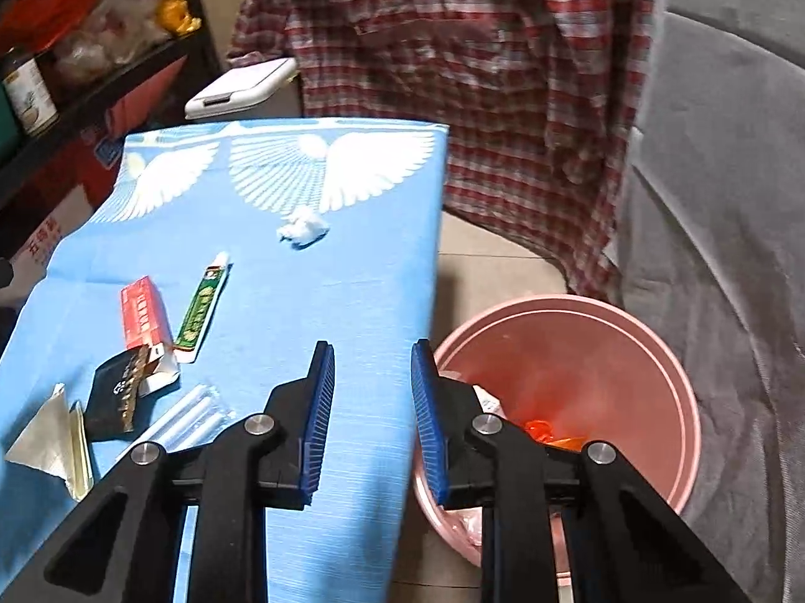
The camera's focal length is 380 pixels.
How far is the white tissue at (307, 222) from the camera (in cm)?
34.1
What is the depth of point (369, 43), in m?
0.662
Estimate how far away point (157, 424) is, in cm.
21.0
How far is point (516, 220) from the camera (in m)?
0.717
